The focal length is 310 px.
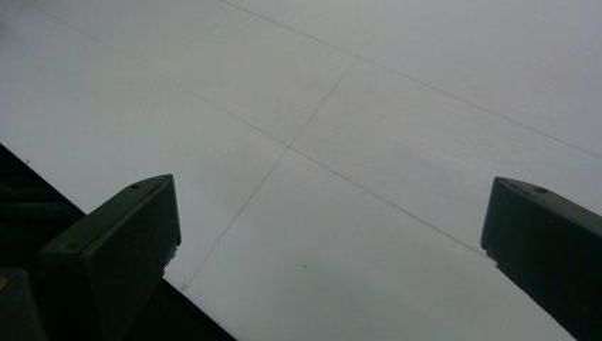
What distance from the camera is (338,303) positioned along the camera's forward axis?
0.167 m

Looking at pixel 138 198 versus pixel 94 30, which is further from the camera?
pixel 94 30

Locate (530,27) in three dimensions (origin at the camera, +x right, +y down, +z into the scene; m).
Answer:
(0.174, -0.108, 0.233)

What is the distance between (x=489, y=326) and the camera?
0.156 meters

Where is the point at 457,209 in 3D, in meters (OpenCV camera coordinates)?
(0.093, 0.023, 0.181)

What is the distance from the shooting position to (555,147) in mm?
192

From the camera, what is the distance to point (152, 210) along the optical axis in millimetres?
76

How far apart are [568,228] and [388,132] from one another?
0.474 feet

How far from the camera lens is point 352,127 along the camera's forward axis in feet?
0.690

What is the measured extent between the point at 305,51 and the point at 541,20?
7.16 inches

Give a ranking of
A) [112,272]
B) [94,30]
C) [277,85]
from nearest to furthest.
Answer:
[112,272]
[277,85]
[94,30]

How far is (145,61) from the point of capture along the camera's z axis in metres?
0.252

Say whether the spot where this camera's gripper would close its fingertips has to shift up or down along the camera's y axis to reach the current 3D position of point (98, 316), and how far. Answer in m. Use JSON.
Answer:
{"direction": "down", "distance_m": 0.020}

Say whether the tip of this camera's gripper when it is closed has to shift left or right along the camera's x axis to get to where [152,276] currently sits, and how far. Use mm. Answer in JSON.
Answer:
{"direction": "left", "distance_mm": 45}

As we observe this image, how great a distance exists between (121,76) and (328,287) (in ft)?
0.744

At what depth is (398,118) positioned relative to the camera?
8.26 inches

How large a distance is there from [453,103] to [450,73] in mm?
26

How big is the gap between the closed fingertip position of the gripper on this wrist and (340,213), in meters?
0.078

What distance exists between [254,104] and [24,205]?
170 mm

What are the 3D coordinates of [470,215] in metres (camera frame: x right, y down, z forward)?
(0.099, 0.026, 0.179)

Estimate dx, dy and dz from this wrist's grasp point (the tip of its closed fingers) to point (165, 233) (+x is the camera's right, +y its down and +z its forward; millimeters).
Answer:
(-45, 10, -31)

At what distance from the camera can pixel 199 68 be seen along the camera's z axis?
244 millimetres

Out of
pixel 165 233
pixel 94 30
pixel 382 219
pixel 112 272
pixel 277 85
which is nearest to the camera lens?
pixel 112 272

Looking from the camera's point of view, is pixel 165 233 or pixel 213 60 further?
pixel 213 60

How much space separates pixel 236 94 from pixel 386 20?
13.5cm

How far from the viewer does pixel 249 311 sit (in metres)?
0.169
